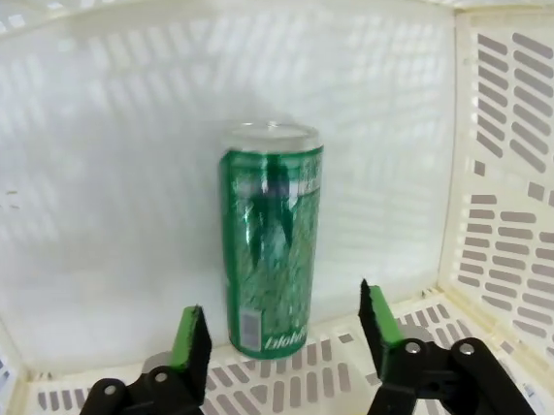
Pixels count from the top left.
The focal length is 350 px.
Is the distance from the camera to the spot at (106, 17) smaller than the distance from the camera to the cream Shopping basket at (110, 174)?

yes

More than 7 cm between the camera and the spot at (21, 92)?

yes

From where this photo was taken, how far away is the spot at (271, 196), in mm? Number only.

174

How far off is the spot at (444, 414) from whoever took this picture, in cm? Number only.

17.2

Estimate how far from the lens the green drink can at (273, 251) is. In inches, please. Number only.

7.3

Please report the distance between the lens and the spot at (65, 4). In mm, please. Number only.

127

